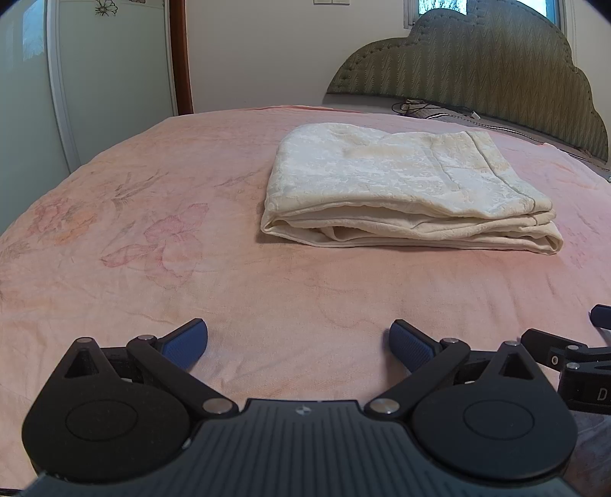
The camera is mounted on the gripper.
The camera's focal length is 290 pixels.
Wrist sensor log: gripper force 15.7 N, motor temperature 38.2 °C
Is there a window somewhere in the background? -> Yes, at the top right.
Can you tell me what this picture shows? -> A robot gripper with two dark jaws faces a bed with a pink floral cover, a folded cream cloth on top, and a scalloped striped headboard behind it.
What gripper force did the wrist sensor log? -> 15.7 N
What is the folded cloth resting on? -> A bed with a pink cover.
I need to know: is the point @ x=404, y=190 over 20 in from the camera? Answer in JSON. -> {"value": false}
